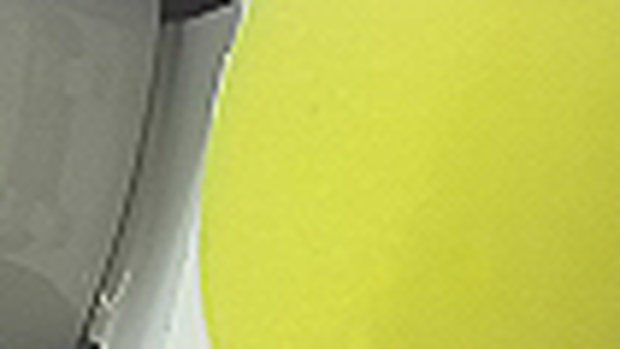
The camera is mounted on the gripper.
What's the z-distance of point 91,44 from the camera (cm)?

30.2 centimetres

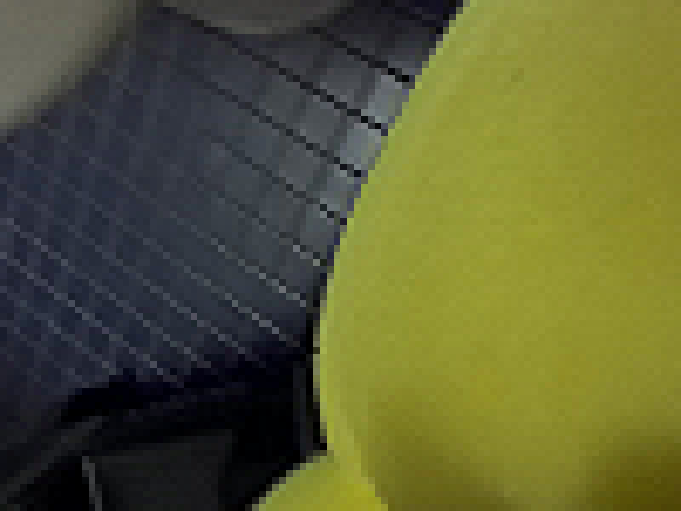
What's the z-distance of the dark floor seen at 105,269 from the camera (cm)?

77.6 centimetres

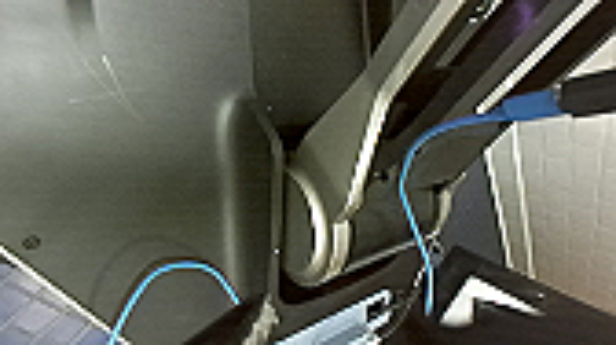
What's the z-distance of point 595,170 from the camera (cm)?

104.9 centimetres

